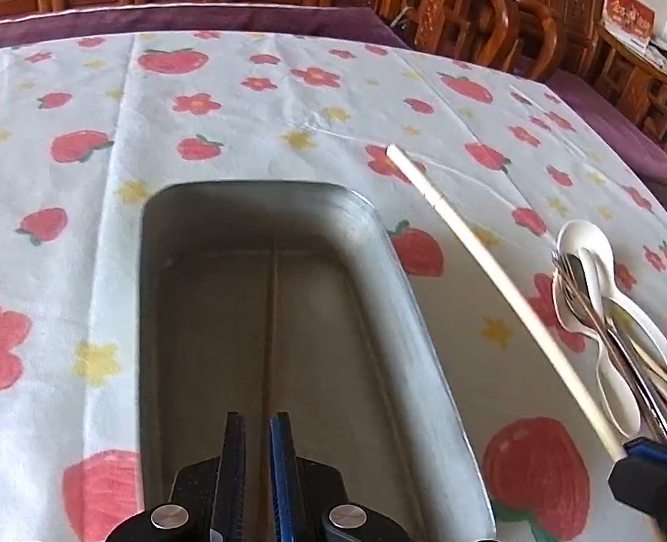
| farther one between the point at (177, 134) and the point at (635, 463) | the point at (177, 134) |
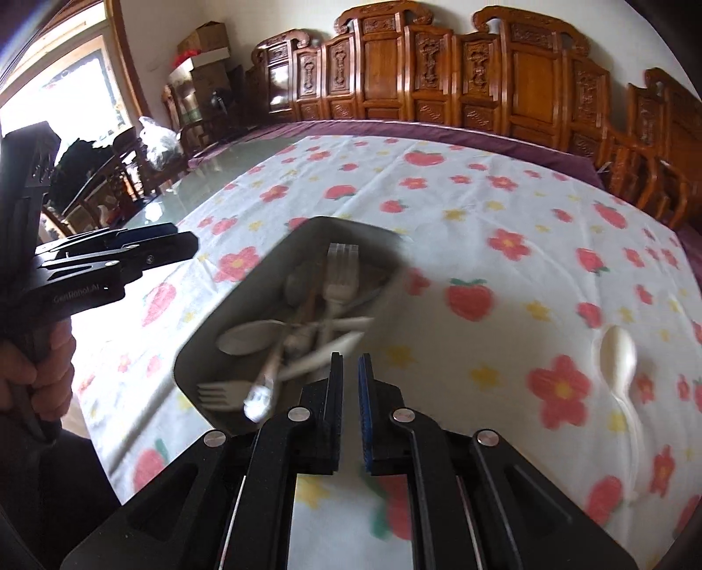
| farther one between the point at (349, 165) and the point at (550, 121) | the point at (550, 121) |
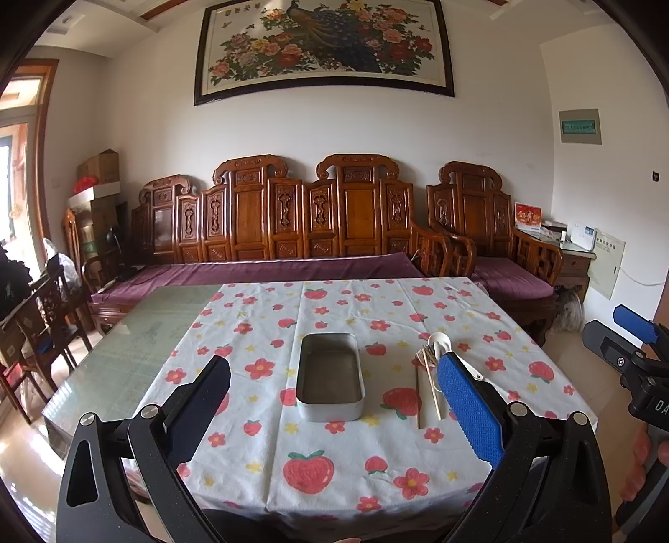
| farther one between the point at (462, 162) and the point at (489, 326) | the point at (462, 162) |
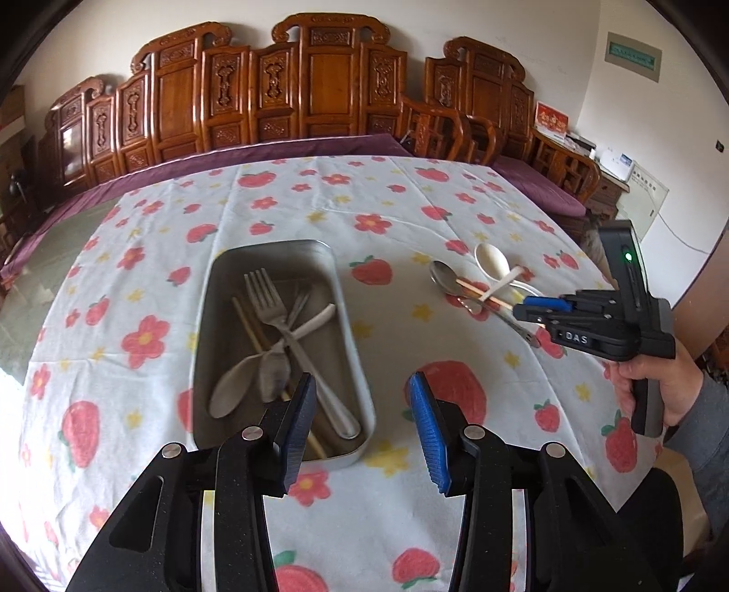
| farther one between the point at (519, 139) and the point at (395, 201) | the point at (519, 139) |
